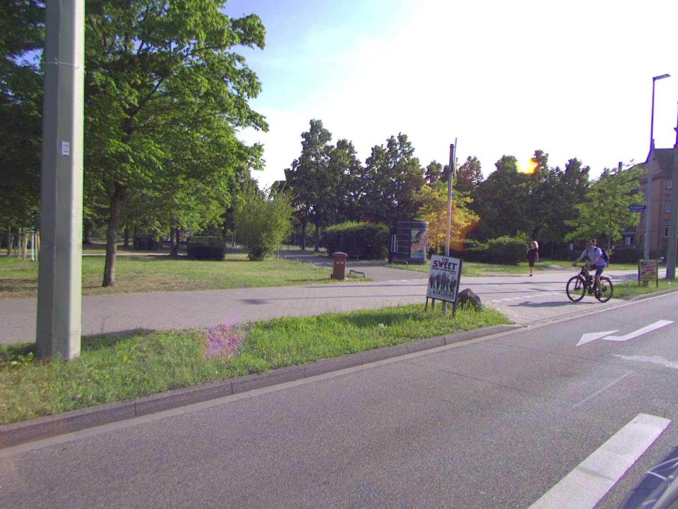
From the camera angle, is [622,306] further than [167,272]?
No

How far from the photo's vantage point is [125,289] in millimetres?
9998

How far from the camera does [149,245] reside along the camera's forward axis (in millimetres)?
38975

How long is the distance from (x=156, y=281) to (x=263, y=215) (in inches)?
655

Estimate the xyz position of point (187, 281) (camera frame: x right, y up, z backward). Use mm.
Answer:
(-4348, -752, -12562)

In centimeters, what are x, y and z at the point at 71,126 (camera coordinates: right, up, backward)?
(-294, 136, -469)

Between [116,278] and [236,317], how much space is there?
7112mm

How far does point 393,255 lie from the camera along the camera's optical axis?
29156 millimetres

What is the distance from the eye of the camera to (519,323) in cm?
931

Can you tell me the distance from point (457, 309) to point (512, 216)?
52.6 metres

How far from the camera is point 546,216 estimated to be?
179ft

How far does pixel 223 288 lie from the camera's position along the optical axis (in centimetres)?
1114

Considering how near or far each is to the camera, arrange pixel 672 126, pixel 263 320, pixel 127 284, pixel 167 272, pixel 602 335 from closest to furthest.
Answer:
1. pixel 263 320
2. pixel 602 335
3. pixel 127 284
4. pixel 167 272
5. pixel 672 126

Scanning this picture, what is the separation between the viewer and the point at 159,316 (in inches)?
283

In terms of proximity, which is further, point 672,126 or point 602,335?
point 672,126

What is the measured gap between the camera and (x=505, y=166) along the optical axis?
5627cm

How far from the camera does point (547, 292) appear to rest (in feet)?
49.0

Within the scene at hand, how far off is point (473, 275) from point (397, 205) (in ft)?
112

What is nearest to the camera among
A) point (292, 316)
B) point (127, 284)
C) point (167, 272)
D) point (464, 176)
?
point (292, 316)

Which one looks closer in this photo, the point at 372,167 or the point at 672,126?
the point at 672,126

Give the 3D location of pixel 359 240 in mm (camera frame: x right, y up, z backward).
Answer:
(1409, 947, -32247)

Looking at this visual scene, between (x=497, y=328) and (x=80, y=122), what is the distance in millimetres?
7515

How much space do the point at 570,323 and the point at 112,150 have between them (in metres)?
10.2
